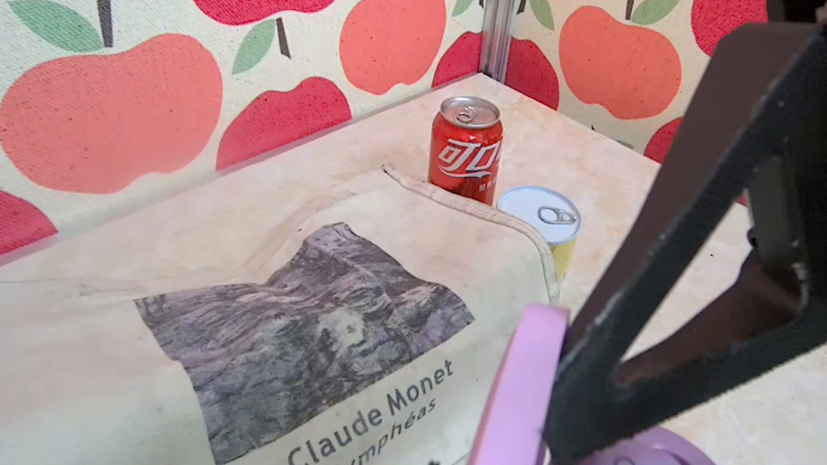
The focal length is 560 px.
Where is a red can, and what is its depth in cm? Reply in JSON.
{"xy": [464, 150], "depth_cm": 48.6}
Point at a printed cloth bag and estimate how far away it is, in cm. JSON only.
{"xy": [187, 434], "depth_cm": 26.6}
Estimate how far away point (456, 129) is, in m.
0.48
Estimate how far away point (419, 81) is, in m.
0.82
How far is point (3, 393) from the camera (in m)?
0.26
